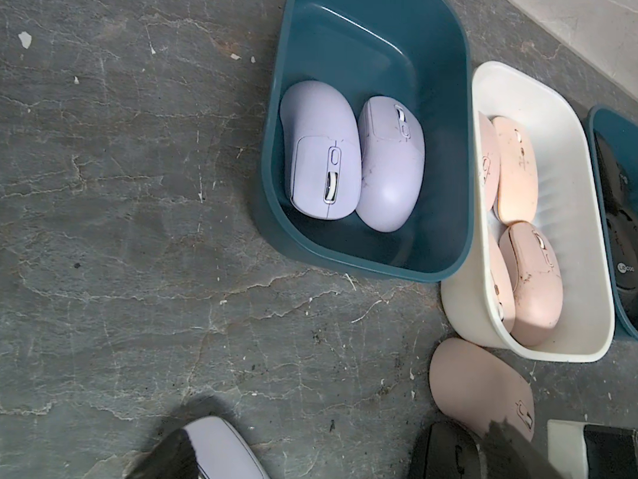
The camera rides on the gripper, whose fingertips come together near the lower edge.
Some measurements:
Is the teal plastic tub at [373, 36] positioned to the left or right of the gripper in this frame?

The teal plastic tub at [373, 36]? right.

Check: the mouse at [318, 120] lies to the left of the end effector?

yes

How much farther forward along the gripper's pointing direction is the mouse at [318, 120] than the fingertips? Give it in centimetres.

Estimated 23.0 centimetres.

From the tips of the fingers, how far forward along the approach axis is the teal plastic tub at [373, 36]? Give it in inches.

Estimated 14.0 inches.

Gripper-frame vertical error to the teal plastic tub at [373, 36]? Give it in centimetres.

Shift 7.0 centimetres up.

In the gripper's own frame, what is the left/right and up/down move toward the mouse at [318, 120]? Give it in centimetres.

Move the gripper 1.8 centimetres left and 2.3 centimetres up.

